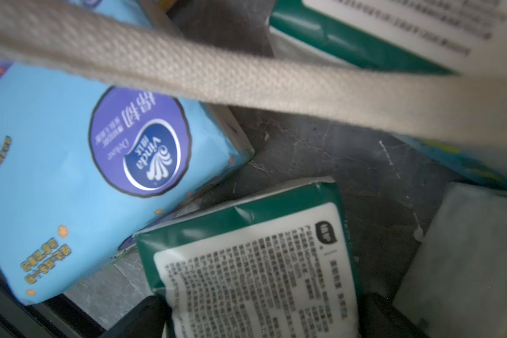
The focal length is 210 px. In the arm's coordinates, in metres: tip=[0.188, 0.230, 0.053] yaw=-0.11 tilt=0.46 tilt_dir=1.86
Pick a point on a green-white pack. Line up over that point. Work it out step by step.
Green-white pack: pixel (261, 274)
Going straight down, the gripper lands at: (263, 305)
Gap right in the image ≈ 0.000 m
Gap up in the image ≈ 0.016 m
Image right, in the arm's axes = (cos(yaw), sin(yaw)) = (cos(-0.11), sin(-0.11)) = (0.994, -0.110)
Image up, in the arm's axes = (-sin(yaw), cos(yaw)) = (0.110, 0.994)
Move = gap right × image right + gap up × image up = 0.000 × (0.994, -0.110) + 0.016 × (0.110, 0.994) = (0.002, 0.016) m
New position = tip + move = (0.188, 0.230) + (0.002, 0.016) = (0.190, 0.246) m
Length of the move = √(0.002² + 0.016²) = 0.016 m
Lined up already (within 0.02 m)? 0.016 < 0.02, so yes
